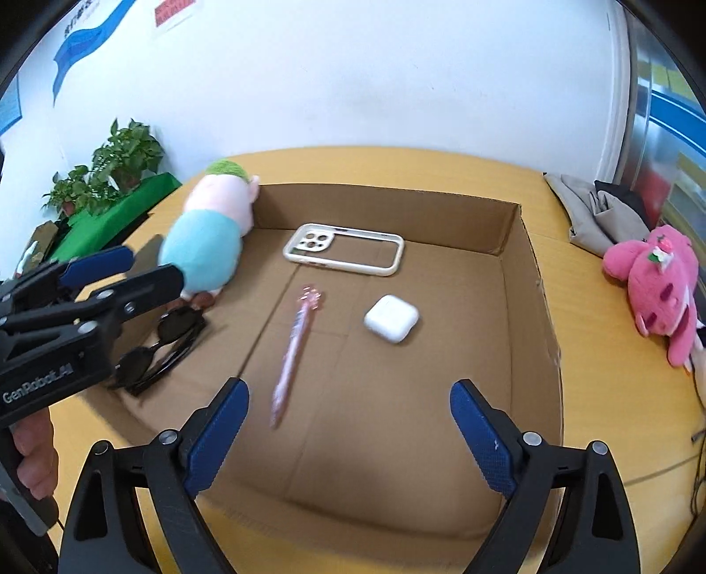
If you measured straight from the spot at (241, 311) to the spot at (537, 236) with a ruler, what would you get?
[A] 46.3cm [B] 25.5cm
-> A
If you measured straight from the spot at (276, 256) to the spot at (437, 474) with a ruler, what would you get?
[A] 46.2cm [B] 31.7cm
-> B
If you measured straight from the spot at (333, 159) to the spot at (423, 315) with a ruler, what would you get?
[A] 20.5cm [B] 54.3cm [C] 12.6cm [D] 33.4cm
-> B
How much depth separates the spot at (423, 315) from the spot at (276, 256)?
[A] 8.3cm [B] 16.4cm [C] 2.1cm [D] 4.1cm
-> A
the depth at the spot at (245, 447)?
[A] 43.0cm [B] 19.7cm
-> B
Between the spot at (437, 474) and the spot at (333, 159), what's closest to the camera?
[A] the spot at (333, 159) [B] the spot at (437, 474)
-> B
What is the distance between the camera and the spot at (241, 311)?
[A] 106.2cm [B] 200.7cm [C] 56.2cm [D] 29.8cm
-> D
